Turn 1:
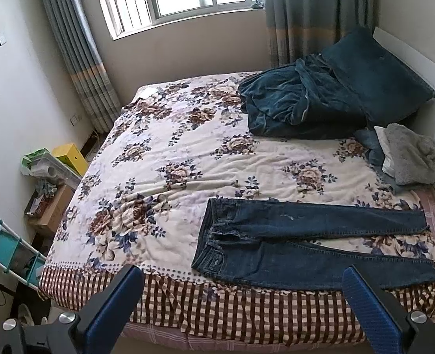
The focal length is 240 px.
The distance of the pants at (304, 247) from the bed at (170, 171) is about sixty-nine centimetres.
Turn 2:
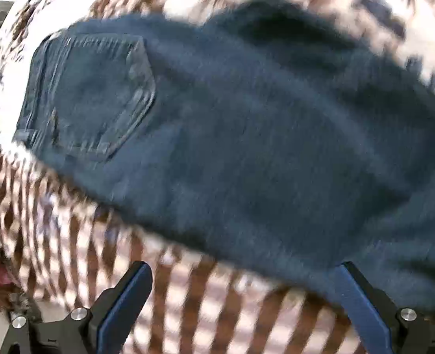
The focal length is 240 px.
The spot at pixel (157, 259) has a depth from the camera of nineteen centimetres.
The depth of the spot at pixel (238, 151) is sixteen centimetres.
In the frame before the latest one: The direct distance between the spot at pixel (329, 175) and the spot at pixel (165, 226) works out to seventy-three centimetres.
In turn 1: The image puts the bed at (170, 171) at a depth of one hundred fourteen centimetres.
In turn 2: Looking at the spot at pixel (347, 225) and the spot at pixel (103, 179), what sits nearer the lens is the spot at pixel (347, 225).
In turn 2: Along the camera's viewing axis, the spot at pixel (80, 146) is twenty-one centimetres out.
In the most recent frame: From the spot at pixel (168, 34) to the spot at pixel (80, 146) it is thirteen centimetres.
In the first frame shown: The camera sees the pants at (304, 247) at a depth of seventy-eight centimetres.
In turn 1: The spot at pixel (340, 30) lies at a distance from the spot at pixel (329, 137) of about one hundred two centimetres.
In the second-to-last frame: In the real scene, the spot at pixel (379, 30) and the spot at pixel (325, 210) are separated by one hundred forty-seven centimetres, point to point.
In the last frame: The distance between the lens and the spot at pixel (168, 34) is eighteen centimetres.
